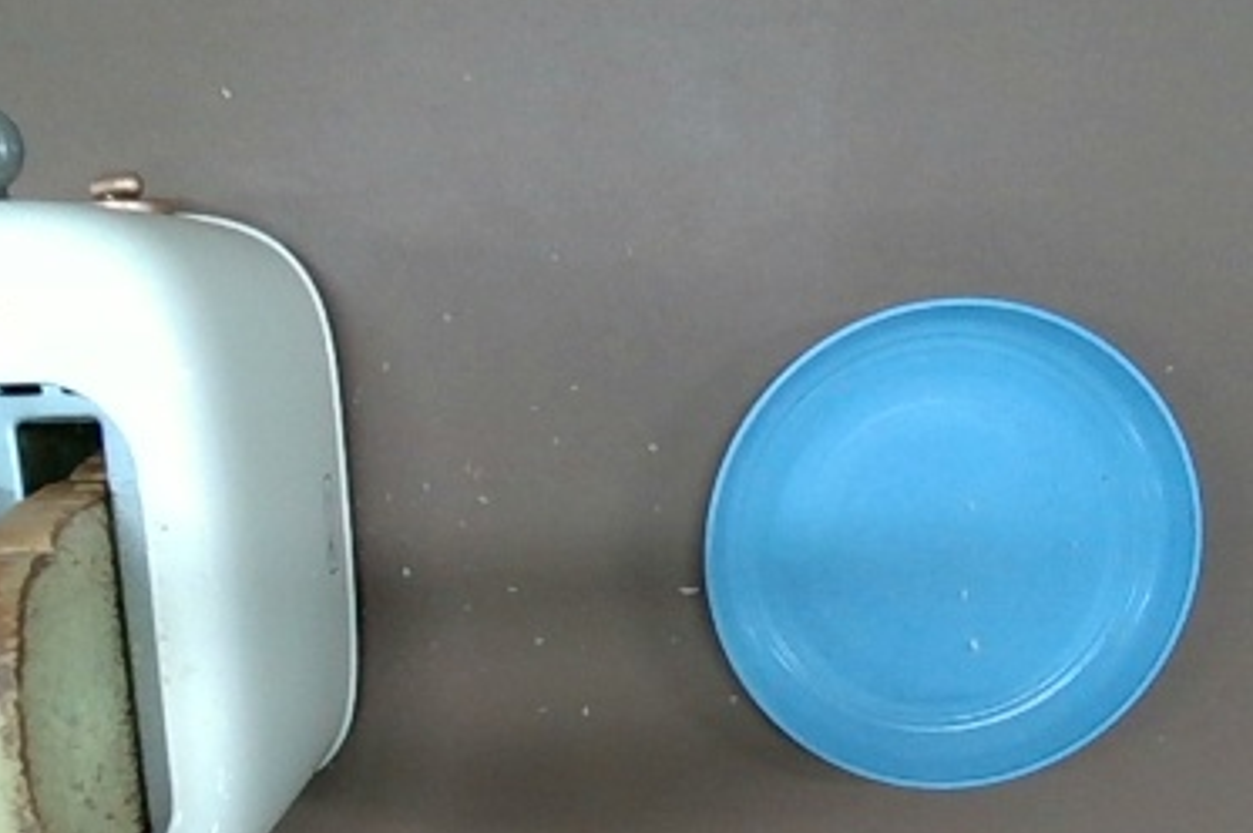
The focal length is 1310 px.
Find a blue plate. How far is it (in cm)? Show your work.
Location: (959, 498)
Opposite edges: (775, 721), (1131, 365)
Size in pixels = √((1131 - 775)² + (721 - 365)²) = 503 px
Physical size ≈ 19.8 cm
Distance from the camera = focal length × physical size / size in pixels = 1310 × 19.8 / 503 = 51.6 cm
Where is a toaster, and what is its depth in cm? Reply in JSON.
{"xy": [122, 327], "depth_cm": 36.2}
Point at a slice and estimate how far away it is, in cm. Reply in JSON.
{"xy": [35, 646], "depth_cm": 32.6}
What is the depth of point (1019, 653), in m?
0.55
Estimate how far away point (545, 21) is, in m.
0.50
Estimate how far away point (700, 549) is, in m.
0.54
